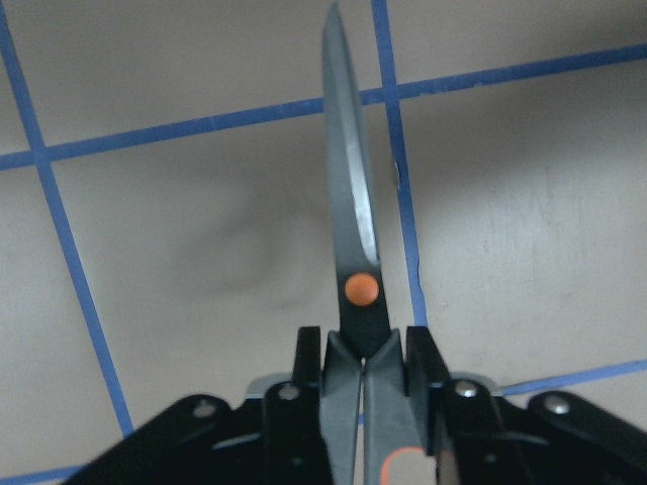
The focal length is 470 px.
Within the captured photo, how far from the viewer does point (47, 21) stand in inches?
12.16

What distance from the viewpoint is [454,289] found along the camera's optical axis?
0.350 meters

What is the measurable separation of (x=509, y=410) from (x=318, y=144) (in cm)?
25.0

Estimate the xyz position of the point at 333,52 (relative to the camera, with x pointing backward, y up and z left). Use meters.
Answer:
(-0.148, 0.060, -0.002)

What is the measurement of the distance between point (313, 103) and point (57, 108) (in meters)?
0.174

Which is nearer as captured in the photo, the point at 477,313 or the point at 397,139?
the point at 397,139

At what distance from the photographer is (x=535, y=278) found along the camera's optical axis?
13.88 inches

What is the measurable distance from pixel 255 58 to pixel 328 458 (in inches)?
11.43

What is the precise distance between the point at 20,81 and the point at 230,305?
20.7 cm

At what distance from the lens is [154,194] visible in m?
0.327

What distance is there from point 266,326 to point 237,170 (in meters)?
0.116

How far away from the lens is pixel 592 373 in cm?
36.6

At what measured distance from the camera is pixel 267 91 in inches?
12.69

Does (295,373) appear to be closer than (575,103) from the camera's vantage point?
Yes

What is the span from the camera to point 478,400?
0.106 m

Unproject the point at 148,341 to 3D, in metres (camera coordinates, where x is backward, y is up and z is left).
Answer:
(-0.342, -0.073, 0.132)

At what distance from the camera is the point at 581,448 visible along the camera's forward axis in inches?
3.67

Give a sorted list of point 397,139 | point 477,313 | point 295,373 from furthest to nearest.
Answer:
point 477,313 → point 397,139 → point 295,373

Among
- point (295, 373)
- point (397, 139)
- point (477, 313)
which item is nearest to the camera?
point (295, 373)

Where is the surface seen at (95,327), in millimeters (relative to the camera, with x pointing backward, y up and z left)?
(-339, -63, 169)

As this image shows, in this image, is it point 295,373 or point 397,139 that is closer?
point 295,373

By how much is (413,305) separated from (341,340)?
0.210 metres

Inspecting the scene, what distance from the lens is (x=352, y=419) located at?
0.140 m
